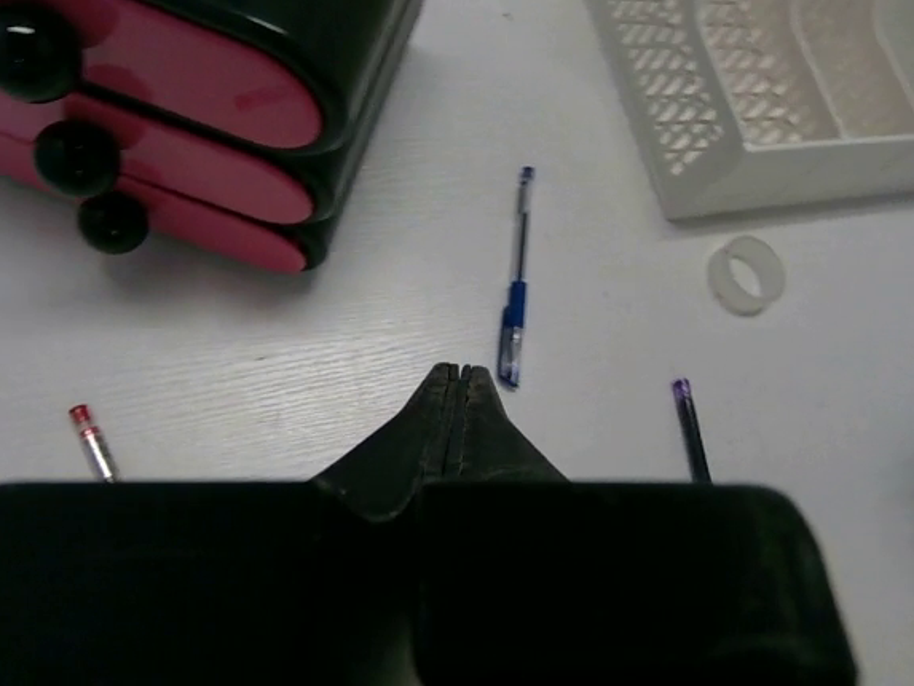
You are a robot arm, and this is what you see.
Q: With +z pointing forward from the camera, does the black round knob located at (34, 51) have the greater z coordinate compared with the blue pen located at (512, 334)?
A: no
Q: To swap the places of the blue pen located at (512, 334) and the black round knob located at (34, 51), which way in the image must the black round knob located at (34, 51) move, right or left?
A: right
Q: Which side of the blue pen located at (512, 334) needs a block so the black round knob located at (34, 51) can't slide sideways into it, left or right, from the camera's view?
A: left
